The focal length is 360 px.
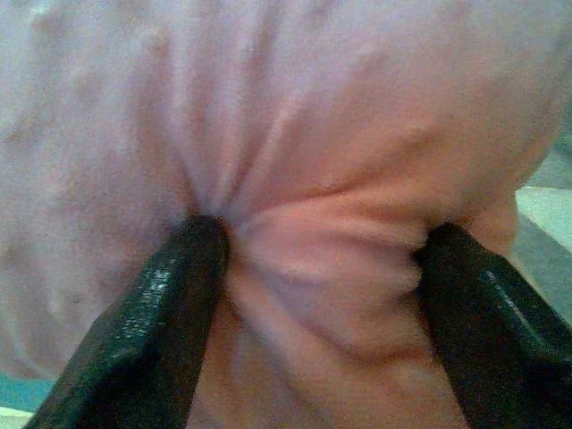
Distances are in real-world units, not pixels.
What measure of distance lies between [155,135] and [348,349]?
68 millimetres

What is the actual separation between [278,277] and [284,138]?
0.03 meters

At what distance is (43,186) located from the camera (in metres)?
0.09

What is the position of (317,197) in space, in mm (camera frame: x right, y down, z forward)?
(7, -3, 87)

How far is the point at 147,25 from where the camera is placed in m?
0.09

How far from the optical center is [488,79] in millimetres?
79

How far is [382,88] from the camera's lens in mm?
77

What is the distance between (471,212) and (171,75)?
8.0 centimetres

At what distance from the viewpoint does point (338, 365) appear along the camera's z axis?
0.276 feet

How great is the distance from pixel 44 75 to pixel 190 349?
2.84 inches

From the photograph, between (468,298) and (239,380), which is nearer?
(468,298)

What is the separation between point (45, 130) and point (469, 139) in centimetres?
9.7

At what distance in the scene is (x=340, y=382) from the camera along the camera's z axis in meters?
0.08

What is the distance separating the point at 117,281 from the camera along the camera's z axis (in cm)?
9.2

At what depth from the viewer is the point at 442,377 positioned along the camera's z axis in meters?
0.09

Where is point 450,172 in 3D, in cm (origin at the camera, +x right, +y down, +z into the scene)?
(3.7, -0.8, 8.2)

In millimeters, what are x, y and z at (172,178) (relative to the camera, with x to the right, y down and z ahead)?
(-29, -8, 92)

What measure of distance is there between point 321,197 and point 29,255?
0.07 m

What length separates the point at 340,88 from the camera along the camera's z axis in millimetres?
79
